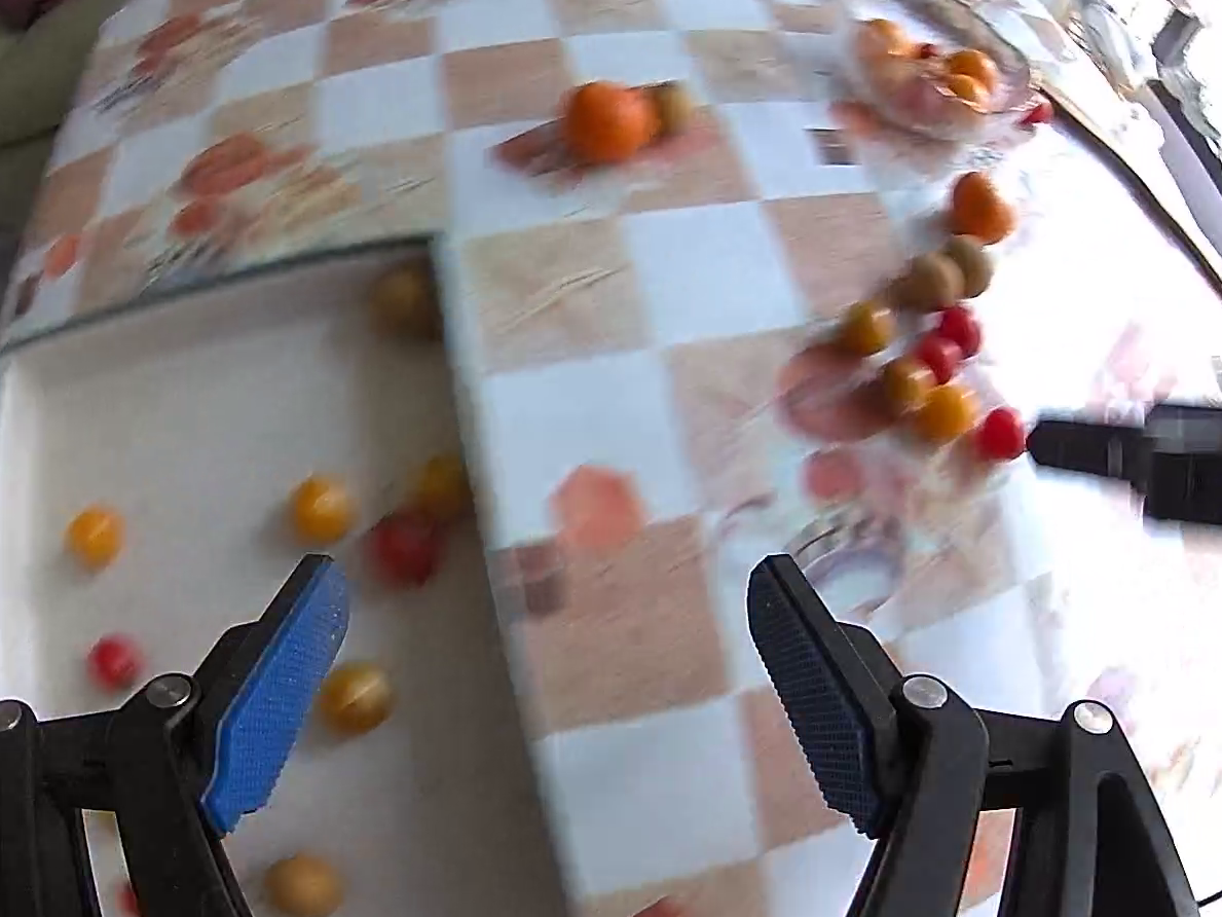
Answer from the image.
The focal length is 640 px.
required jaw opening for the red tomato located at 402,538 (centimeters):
2.2
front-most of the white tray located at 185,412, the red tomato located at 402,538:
red tomato
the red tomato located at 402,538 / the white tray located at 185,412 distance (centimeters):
11.1
